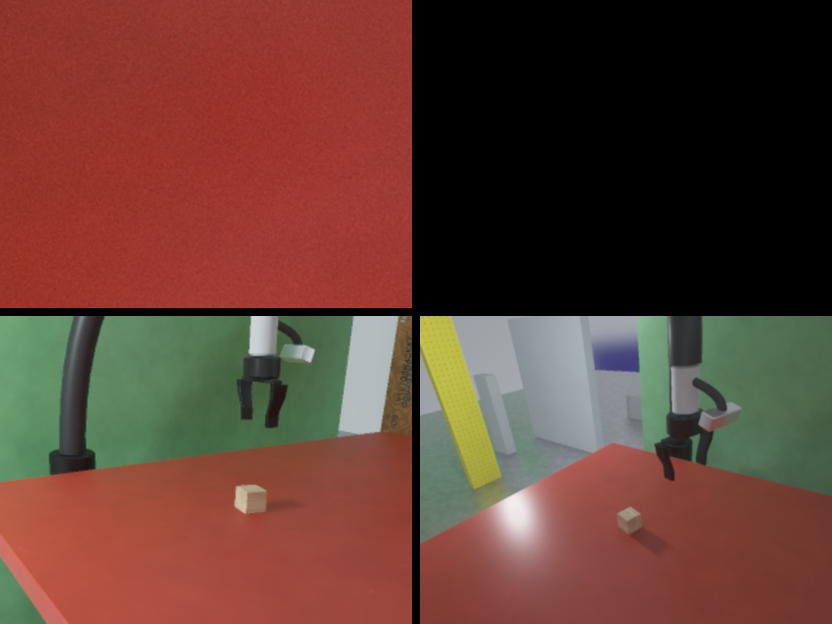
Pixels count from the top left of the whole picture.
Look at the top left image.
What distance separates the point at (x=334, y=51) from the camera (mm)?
211 millimetres or so.
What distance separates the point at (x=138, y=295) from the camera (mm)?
236 millimetres or so.
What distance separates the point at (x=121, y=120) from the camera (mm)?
222 millimetres or so.
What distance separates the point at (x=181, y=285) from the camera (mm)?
233 millimetres or so.
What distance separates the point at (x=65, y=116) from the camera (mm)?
224 millimetres or so.
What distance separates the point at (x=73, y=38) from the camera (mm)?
218 millimetres or so.
